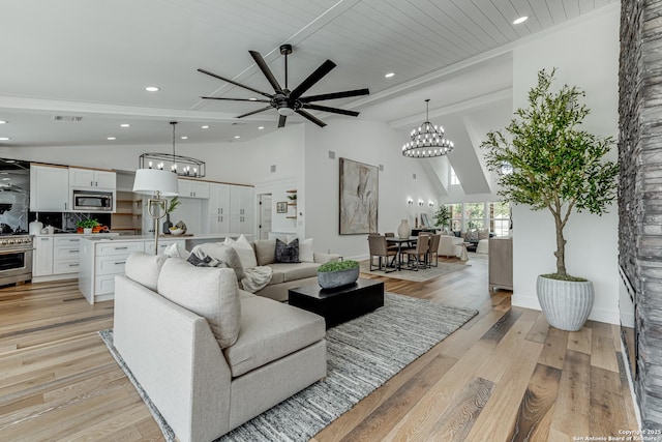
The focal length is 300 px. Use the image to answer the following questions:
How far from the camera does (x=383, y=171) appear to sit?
378 inches

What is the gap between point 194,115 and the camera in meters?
5.24

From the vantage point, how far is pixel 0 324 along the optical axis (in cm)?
325

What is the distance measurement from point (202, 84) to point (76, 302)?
3518 millimetres

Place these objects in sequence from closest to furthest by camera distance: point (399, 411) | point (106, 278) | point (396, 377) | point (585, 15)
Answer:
point (399, 411)
point (396, 377)
point (585, 15)
point (106, 278)

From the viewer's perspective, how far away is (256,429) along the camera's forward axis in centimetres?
166

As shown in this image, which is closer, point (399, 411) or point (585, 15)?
point (399, 411)

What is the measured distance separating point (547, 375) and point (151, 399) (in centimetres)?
275

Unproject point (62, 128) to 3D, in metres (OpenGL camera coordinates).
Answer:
(-4.50, 1.54, -4.98)

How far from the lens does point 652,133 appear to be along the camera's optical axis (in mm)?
1518

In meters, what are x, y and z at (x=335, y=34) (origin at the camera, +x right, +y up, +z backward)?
(0.05, 2.04, -3.25)

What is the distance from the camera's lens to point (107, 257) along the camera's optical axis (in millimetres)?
4207

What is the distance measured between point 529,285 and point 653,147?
9.17ft

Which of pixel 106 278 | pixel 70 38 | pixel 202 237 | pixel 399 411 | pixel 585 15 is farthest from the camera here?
pixel 202 237

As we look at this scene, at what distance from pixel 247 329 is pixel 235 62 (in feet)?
10.5

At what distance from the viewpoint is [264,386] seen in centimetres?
173

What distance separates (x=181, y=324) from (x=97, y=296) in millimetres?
3642

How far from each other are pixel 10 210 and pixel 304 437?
22.2 ft

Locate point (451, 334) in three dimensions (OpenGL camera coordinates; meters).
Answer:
(1.22, -1.16, -3.02)

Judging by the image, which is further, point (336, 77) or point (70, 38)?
point (336, 77)

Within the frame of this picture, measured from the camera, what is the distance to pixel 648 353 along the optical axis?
4.87 ft

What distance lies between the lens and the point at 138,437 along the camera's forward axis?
1594 mm

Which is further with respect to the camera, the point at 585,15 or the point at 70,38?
the point at 585,15
